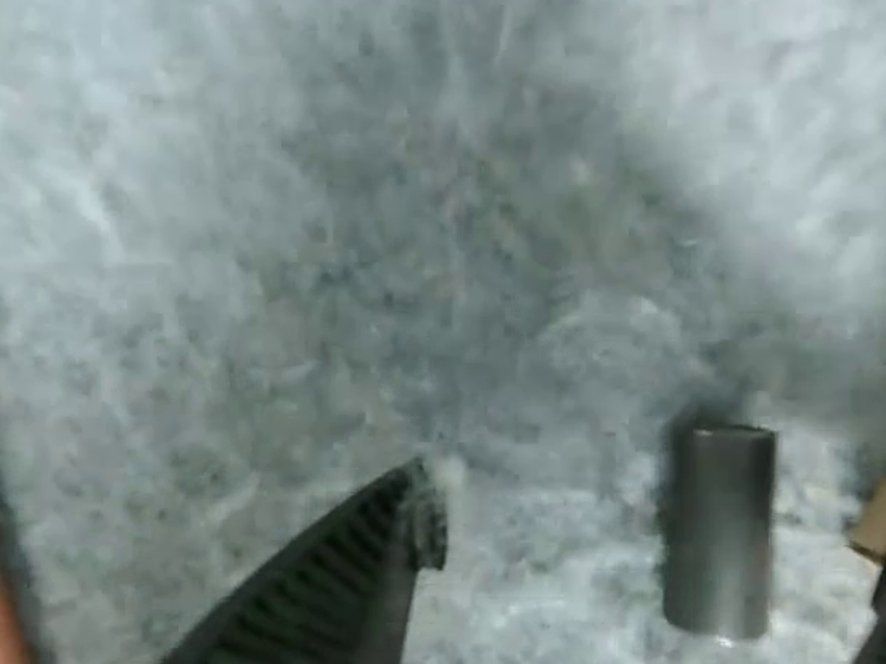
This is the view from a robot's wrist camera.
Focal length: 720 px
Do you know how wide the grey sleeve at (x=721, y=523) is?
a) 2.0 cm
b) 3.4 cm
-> a) 2.0 cm
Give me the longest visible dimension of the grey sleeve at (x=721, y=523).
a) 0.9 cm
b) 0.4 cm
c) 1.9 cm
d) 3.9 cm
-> d) 3.9 cm
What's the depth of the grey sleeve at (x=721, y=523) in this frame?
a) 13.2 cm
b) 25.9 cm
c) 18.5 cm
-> a) 13.2 cm
